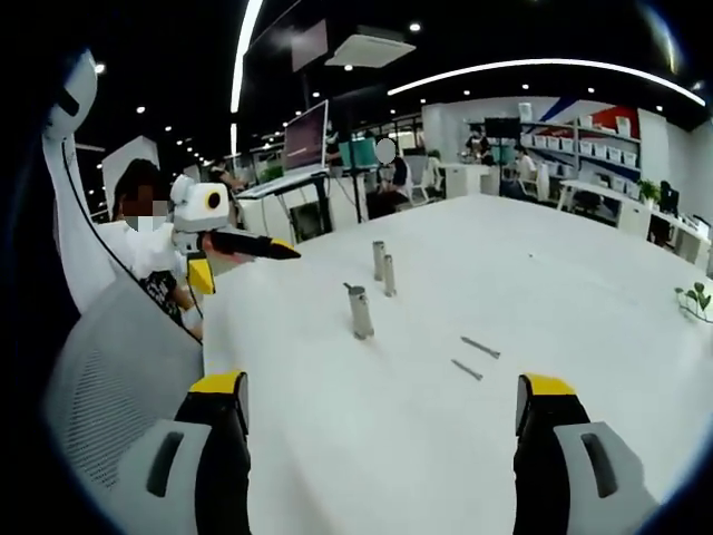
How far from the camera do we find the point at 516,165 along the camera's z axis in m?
3.250

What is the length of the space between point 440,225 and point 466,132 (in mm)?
5500

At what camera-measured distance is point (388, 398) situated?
20.2cm

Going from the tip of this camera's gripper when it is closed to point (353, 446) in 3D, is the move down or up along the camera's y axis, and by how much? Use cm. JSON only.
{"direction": "down", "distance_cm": 8.2}

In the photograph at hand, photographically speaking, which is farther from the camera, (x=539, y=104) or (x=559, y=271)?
(x=539, y=104)

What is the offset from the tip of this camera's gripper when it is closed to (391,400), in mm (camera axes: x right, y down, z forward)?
(15, 57, 73)

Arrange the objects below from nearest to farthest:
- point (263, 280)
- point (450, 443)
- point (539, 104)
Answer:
point (450, 443) < point (263, 280) < point (539, 104)

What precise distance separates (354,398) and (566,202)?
12.082 feet

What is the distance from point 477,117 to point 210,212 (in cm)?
602.2

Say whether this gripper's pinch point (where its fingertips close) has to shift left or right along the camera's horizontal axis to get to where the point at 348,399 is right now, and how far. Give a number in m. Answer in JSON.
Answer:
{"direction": "left", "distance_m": 0.026}

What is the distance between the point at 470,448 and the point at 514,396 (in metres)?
0.069

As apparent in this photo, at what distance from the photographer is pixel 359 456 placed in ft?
0.493

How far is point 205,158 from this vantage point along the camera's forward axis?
3.809m

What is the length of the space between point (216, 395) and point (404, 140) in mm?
6029

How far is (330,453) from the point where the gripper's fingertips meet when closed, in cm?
9.9

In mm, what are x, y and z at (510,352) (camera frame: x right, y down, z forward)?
(156, 88, 222)

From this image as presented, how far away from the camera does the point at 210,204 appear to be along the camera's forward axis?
0.247m

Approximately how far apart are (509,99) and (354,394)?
5970 mm

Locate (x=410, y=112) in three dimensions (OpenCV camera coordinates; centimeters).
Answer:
(98.3, -403.5, 488.3)

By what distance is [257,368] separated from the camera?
24.6cm

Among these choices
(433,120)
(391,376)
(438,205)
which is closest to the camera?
(391,376)

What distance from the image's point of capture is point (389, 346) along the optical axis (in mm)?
265

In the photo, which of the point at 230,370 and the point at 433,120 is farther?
the point at 433,120

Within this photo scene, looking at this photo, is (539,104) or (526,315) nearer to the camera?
(526,315)

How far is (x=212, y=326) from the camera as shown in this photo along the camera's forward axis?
32.8 cm

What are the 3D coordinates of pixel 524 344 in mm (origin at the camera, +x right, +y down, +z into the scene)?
(179, 83, 227)

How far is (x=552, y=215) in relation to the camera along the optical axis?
669mm
